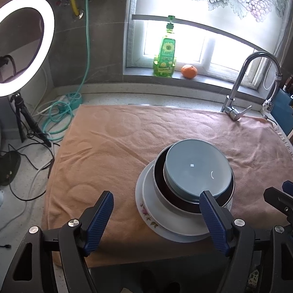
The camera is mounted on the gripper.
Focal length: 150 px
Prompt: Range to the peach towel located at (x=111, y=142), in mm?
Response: About 395 mm from the camera.

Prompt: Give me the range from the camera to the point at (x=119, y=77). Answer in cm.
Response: Somewhere near 60.7 cm.

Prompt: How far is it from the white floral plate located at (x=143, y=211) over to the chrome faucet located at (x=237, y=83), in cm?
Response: Around 53.6 cm.

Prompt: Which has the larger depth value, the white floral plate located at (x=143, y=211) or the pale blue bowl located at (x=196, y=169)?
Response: The white floral plate lies farther out.

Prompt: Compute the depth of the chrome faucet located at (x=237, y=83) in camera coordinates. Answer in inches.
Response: It's about 17.7 in away.

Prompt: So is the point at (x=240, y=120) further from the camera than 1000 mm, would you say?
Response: no

